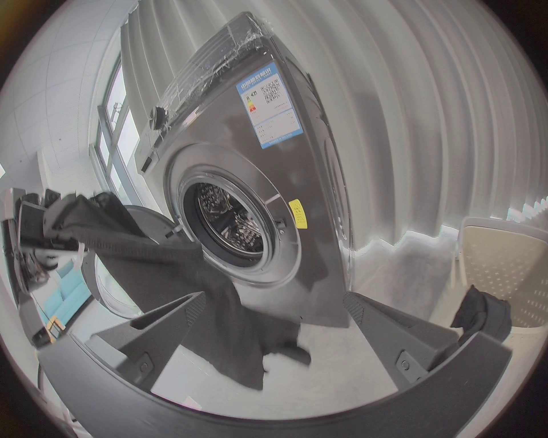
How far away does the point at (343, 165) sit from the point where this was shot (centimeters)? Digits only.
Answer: 52.0
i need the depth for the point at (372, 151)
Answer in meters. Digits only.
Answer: 0.509
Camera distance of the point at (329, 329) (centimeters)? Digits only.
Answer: 43.8
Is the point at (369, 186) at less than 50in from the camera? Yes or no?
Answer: yes
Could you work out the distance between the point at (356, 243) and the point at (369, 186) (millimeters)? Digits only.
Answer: 275
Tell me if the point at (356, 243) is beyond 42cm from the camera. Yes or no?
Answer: yes
